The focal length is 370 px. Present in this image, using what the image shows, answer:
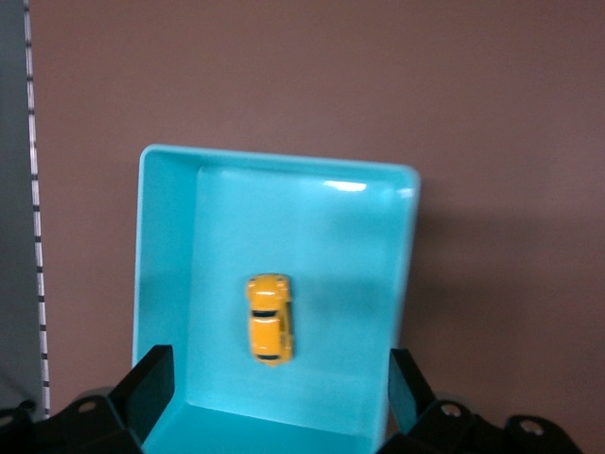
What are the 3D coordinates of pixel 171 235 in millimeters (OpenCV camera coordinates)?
(-145, 4, 397)

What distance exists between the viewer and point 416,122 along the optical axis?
0.39m

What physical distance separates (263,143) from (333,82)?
101mm

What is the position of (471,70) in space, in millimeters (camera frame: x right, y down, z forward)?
(172, -166, 377)

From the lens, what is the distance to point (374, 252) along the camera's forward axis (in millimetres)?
408

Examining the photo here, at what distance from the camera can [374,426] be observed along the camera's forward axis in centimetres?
34.6

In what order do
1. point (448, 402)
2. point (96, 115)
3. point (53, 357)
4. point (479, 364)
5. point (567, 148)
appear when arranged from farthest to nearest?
point (53, 357)
point (96, 115)
point (479, 364)
point (567, 148)
point (448, 402)

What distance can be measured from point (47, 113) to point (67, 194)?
3.99 inches

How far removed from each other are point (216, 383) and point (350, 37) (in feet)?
1.42

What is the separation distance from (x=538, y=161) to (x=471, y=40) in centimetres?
14.3

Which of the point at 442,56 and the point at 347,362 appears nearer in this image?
the point at 442,56

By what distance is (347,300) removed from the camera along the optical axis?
418 mm

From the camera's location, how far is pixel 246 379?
1.467 ft

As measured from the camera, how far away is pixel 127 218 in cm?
44.7

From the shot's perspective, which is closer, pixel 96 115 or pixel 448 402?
pixel 448 402

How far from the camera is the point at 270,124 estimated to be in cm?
41.1

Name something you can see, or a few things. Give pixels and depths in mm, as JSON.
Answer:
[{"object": "car", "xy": [270, 319], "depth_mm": 399}, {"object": "bin", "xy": [145, 265], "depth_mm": 361}]

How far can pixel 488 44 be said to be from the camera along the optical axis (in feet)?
1.22
